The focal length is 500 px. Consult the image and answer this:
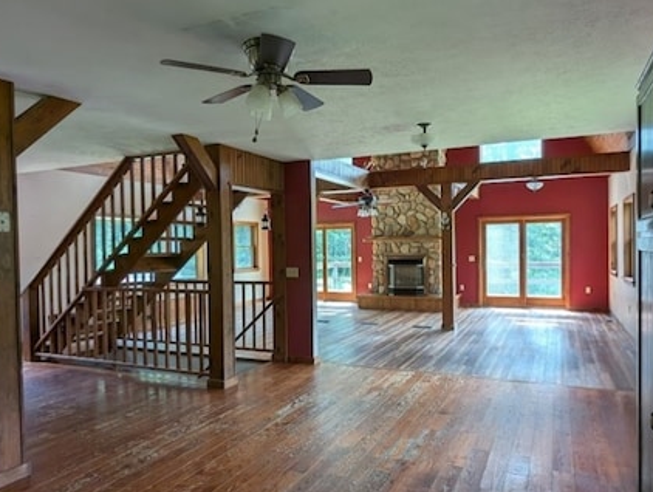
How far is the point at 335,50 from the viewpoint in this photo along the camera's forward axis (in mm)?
2724

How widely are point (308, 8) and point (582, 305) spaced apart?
33.4 ft

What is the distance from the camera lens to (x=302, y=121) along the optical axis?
168 inches

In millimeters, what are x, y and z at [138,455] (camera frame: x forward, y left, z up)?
(3436, 1282, -1442)

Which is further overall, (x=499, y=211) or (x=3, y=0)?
(x=499, y=211)

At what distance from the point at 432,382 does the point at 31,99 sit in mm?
4287

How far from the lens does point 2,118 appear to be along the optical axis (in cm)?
316

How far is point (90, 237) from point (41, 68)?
507cm

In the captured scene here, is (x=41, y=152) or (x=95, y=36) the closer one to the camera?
(x=95, y=36)

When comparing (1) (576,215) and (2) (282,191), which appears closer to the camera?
(2) (282,191)

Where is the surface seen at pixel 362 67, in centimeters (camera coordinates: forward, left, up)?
(301, -23, 107)

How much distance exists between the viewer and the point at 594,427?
3.69 m

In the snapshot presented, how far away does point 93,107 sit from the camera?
12.6ft

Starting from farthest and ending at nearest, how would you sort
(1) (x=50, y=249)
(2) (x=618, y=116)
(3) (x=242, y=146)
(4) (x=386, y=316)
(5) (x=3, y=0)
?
1. (4) (x=386, y=316)
2. (1) (x=50, y=249)
3. (3) (x=242, y=146)
4. (2) (x=618, y=116)
5. (5) (x=3, y=0)

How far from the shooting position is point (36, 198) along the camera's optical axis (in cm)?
764

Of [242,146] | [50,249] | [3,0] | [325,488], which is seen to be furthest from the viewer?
[50,249]

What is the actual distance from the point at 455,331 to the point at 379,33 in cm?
645

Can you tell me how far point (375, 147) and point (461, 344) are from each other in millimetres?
3350

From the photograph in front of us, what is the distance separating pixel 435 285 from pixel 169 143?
7617 millimetres

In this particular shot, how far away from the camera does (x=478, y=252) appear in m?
11.5

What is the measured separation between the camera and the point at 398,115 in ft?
13.4

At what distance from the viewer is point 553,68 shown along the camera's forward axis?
302cm

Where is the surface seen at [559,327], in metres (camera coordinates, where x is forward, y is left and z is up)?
(8.38, -4.04, -1.41)
